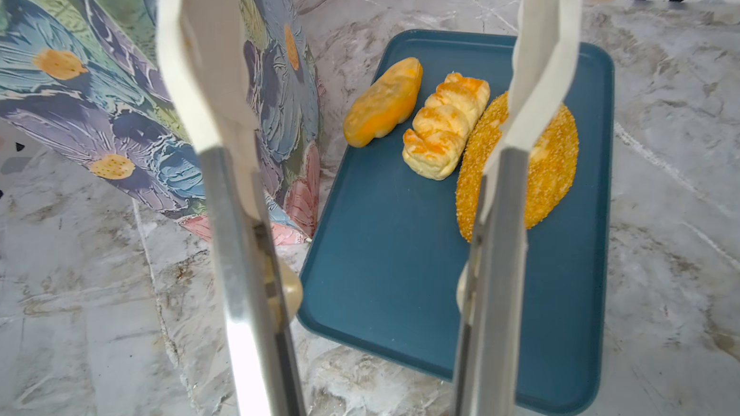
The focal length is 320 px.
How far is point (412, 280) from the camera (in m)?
0.31
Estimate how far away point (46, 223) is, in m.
0.41
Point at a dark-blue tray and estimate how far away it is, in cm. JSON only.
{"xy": [401, 291], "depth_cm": 30.6}
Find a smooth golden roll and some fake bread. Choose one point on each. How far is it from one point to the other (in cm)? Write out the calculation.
Smooth golden roll: at (384, 104), depth ≈ 34.1 cm
Fake bread: at (445, 125), depth ≈ 31.5 cm
Offset in the image plane ≈ 6.7 cm
Depth offset = 34.1 − 31.5 = 2.6 cm
Total distance = √(offset in the image plane² + depth offset²) = √(6.7² + 2.6²) = 7.2 cm
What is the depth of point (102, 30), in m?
0.14
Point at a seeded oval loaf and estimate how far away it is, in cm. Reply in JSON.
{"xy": [551, 172], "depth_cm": 27.3}
